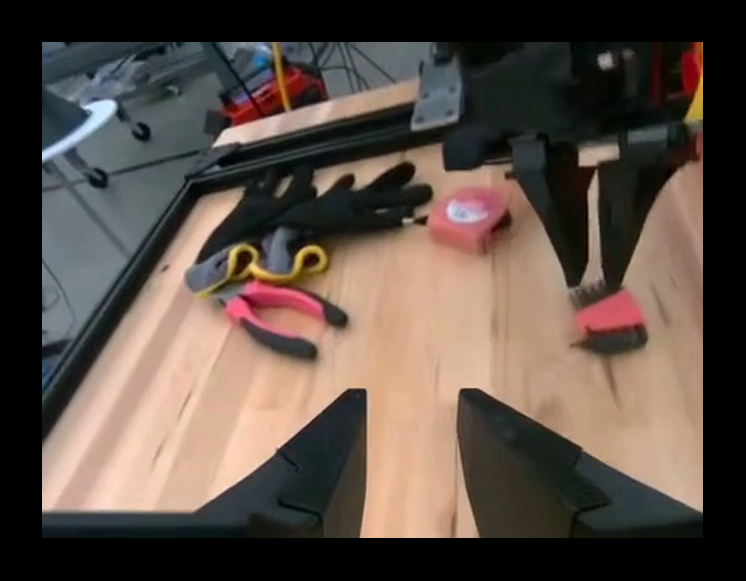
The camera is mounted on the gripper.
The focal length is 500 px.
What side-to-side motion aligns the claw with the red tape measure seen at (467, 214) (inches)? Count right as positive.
2.5
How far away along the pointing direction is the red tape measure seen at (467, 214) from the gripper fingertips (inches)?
12.4
